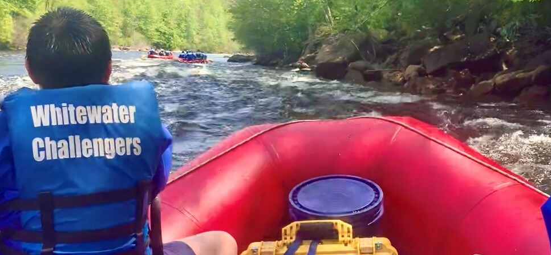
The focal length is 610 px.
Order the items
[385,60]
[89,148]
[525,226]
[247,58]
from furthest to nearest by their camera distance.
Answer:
1. [247,58]
2. [385,60]
3. [525,226]
4. [89,148]

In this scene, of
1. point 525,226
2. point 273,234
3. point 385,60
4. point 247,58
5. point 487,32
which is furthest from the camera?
point 247,58

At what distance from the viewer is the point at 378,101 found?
8.59 meters

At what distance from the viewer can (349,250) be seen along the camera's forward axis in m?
1.65

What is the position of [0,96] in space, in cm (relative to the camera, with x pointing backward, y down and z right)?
(-826, -40, -359)

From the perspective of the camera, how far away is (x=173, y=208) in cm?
184

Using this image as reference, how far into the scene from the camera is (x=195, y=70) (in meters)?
11.5

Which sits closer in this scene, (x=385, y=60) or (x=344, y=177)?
(x=344, y=177)

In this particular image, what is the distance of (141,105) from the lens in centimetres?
115

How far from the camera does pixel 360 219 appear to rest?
1929mm

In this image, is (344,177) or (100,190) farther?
(344,177)

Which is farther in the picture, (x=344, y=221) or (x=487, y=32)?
(x=487, y=32)

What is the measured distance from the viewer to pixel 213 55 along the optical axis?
13971 millimetres

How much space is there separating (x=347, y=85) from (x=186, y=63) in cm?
365

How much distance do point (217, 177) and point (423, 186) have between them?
0.71 m

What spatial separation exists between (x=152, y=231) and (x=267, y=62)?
12.3 meters

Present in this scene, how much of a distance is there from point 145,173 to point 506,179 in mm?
1194

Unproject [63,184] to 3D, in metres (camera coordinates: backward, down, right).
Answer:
(-1.08, 0.10, -0.36)

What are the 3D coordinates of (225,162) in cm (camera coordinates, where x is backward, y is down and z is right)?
(-218, 13, -18)

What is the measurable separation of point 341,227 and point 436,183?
0.46 meters

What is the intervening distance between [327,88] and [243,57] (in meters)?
4.58

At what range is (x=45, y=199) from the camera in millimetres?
1070

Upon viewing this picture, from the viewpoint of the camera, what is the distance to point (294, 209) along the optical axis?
6.66ft
